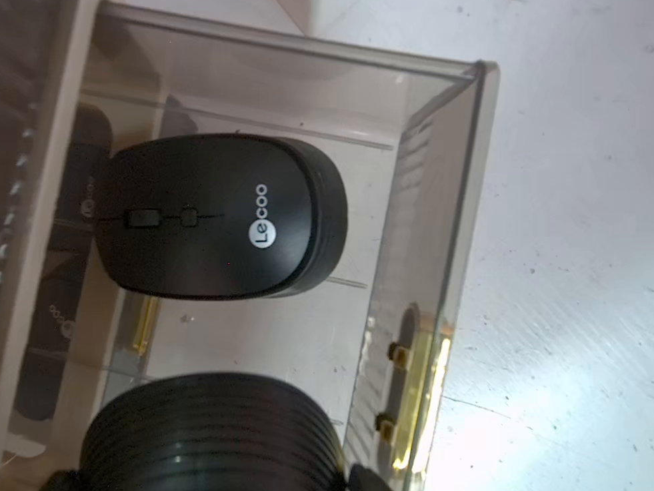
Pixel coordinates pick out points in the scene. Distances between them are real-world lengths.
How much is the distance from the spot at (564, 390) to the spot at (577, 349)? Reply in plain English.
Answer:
roughly 2.2 cm
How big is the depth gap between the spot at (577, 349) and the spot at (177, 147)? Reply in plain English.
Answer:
Something like 12.9 cm.
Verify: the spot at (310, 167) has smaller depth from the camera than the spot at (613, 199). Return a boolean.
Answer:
True
